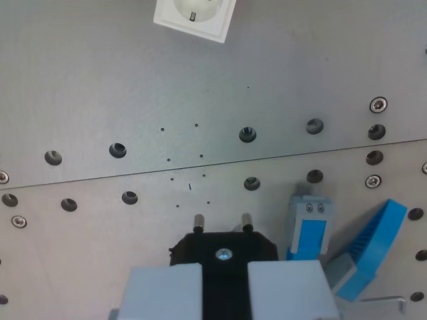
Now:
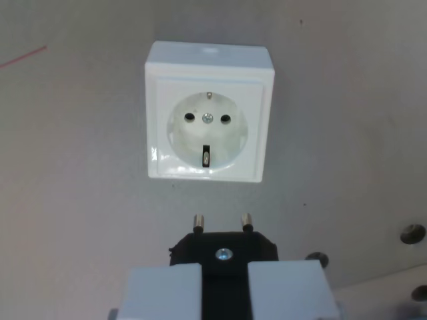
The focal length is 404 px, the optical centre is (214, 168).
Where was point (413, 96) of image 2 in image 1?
[329, 21]
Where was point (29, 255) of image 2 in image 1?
[46, 85]
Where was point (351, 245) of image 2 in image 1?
[274, 126]
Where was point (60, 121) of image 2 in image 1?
out of view
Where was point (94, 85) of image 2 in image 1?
out of view
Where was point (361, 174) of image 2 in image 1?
[289, 72]
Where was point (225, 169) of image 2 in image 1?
[203, 24]
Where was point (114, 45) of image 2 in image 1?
out of view
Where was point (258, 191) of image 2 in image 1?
[219, 69]
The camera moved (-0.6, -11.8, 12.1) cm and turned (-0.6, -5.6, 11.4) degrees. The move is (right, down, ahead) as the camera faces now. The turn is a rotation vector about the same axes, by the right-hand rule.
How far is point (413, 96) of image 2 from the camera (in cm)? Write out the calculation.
Same point in image 1: (329, 21)
Lens distortion: small
With the camera's turn undone = (329, 21) rotated by (0.6, 5.6, -11.4) degrees = (340, -13)
Parallax in y = -13 - 96 = -109 px
Pixels from centre = -13 - 168 = -181 px
Depth = (focal length · move down - pixels from centre · move ahead) / parallax = (404 · (-11.8) - (-181) · 12.1) / (-109) = (-4767.2 - (-2190.1)) / (-109) = -2577.1 / (-109) = 23.6 cm
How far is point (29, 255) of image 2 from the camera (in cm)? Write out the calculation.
Same point in image 1: (46, 85)
Lens distortion: small
With the camera's turn undone = (46, 85) rotated by (0.6, 5.6, -11.4) degrees = (77, 114)
Parallax in y = 114 - 255 = -141 px
Pixels from centre = 114 - 168 = -54 px
Depth = (focal length · move down - pixels from centre · move ahead) / parallax = (404 · (-11.8) - (-54) · 12.1) / (-141) = (-4767.2 - (-653.4)) / (-141) = -4113.8 / (-141) = 29.2 cm
